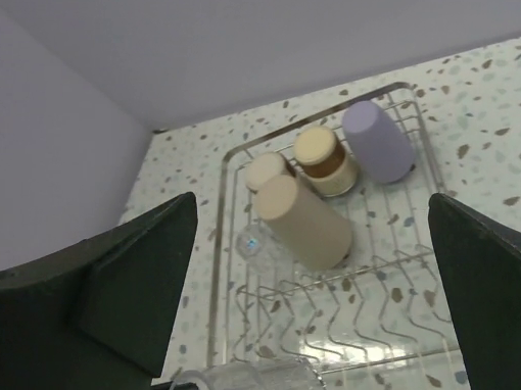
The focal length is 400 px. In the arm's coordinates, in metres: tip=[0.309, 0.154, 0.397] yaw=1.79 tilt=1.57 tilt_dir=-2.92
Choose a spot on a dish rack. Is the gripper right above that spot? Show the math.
Dish rack: at (370, 320)
Spot straight below the gripper: (489, 384)
Error right in the picture ≈ -0.122 m
Error up in the picture ≈ 0.082 m
Picture right, in the arm's axes = (cos(yaw), sin(yaw)) = (cos(1.79), sin(1.79)) = (-0.217, 0.976)
Picture up, in the arm's axes = (-sin(yaw), cos(yaw)) = (-0.976, -0.217)
Move = error right × picture right + error up × picture up = -0.122 × (-0.217, 0.976) + 0.082 × (-0.976, -0.217) = (-0.054, -0.137) m
Goal = tip + move = (0.309, 0.154) + (-0.054, -0.137) = (0.255, 0.017) m
Distance to move = √((-0.054)² + (-0.137)²) = 0.147 m
Lined up (within 0.02 m)? 0.147 ≥ 0.02, so no
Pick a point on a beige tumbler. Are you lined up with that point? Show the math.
Beige tumbler: at (313, 231)
Spot straight below the gripper: (489, 384)
Error right in the picture ≈ -0.143 m
Error up in the picture ≈ 0.158 m
Picture right, in the arm's axes = (cos(yaw), sin(yaw)) = (cos(1.79), sin(1.79)) = (-0.217, 0.976)
Picture up, in the arm's axes = (-sin(yaw), cos(yaw)) = (-0.976, -0.217)
Move = error right × picture right + error up × picture up = -0.143 × (-0.217, 0.976) + 0.158 × (-0.976, -0.217) = (-0.123, -0.174) m
Goal = tip + move = (0.309, 0.154) + (-0.123, -0.174) = (0.186, -0.020) m
Distance to move = √((-0.123)² + (-0.174)²) = 0.213 m
Lined up (within 0.02 m)? 0.213 ≥ 0.02, so no
